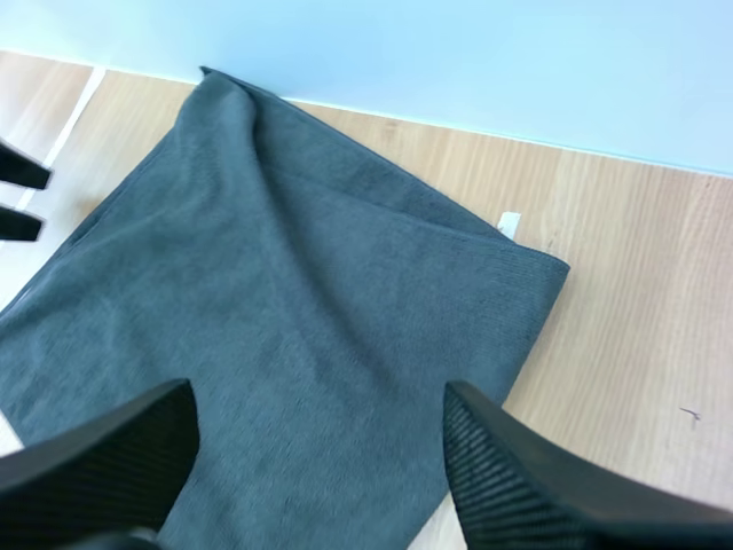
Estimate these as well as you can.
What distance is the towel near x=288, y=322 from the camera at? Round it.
roughly 13 in

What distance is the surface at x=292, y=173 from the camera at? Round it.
roughly 14 in

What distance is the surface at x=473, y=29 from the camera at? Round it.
roughly 10 in

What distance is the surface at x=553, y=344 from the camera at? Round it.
roughly 11 in

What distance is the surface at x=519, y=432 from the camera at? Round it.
roughly 3 in

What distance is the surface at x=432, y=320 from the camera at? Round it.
roughly 12 in

